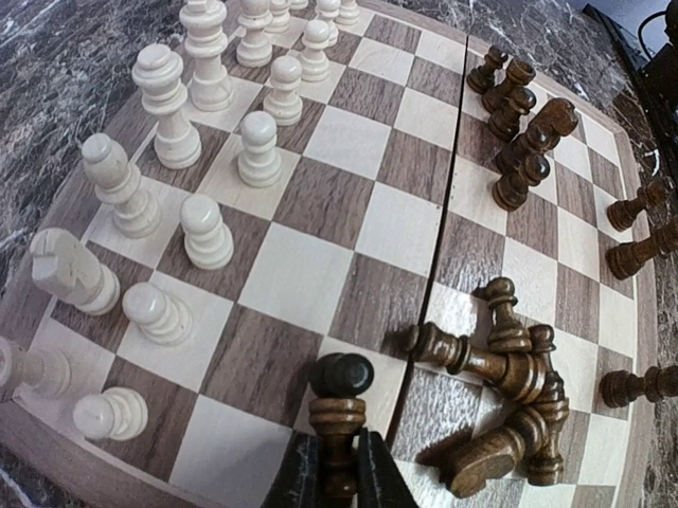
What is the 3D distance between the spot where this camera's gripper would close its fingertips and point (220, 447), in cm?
3.4

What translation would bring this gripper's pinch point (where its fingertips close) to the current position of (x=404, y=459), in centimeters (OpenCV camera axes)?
(2.1, 1.0, 0.7)

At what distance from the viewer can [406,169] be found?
0.460 feet

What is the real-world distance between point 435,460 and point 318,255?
0.258ft

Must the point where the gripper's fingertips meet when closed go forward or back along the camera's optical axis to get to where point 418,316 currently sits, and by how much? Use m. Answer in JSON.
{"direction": "forward", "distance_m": 0.026}

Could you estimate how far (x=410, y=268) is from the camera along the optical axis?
0.124m

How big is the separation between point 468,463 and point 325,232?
88 mm

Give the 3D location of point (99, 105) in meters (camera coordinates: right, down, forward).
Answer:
(-0.127, -0.082, 0.160)

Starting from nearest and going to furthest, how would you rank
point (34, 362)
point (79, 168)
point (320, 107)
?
point (34, 362) < point (79, 168) < point (320, 107)

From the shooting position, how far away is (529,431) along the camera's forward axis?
0.094m

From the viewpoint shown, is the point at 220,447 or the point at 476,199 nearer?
the point at 220,447

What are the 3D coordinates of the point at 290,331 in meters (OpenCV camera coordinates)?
(-0.012, 0.023, 0.110)

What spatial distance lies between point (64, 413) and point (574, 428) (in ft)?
0.610

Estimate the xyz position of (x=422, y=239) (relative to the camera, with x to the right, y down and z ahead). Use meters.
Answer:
(0.033, -0.006, 0.129)

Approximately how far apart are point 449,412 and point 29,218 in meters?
0.197

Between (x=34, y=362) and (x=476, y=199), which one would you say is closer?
(x=34, y=362)

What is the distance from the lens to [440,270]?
0.413 ft

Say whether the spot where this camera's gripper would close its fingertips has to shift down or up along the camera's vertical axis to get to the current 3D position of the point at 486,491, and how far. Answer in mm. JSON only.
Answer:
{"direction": "down", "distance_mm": 27}

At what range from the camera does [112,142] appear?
8.2 centimetres

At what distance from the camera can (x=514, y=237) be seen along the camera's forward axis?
13.8cm

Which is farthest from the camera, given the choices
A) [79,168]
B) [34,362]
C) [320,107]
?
[320,107]

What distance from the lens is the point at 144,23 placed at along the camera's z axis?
190 millimetres

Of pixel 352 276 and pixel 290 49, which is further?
pixel 290 49

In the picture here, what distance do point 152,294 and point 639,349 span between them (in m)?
0.206

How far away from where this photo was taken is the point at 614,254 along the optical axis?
0.141 meters

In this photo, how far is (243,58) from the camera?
0.477 feet

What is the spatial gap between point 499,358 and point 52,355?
0.142 meters
